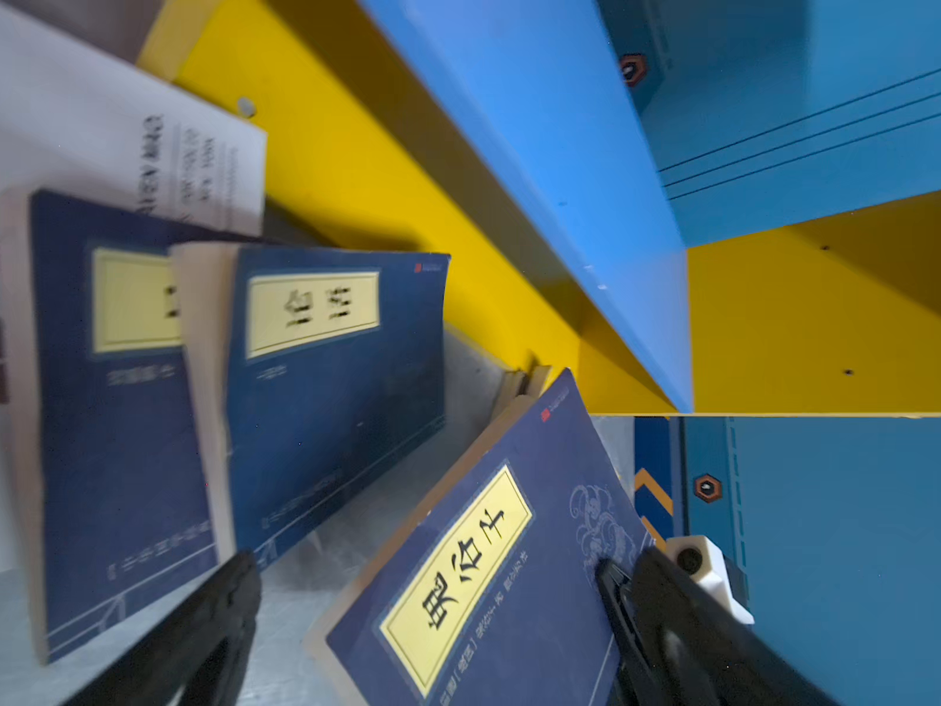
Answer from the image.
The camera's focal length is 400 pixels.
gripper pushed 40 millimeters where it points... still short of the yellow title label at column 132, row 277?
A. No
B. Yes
B
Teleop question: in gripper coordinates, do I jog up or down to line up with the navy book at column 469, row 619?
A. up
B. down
B
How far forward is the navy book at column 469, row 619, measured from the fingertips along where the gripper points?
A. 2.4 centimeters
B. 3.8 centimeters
B
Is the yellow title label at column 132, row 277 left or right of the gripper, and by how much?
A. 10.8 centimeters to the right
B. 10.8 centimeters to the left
B
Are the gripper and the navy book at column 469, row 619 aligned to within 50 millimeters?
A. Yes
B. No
B
